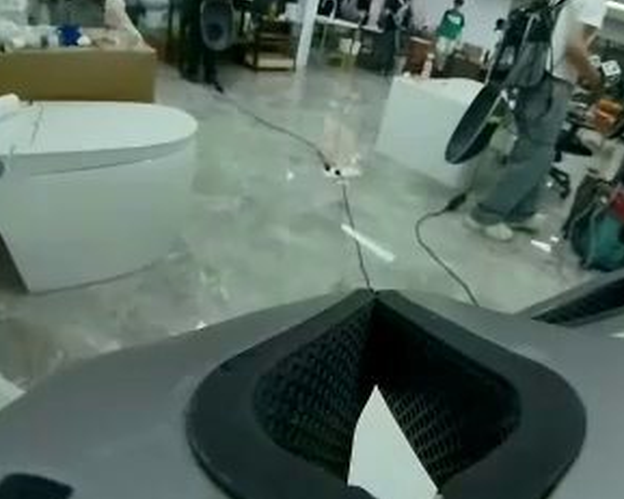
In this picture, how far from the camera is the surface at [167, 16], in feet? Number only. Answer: 10.4
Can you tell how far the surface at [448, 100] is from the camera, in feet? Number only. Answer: 5.7
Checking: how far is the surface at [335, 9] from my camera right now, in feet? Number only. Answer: 12.8
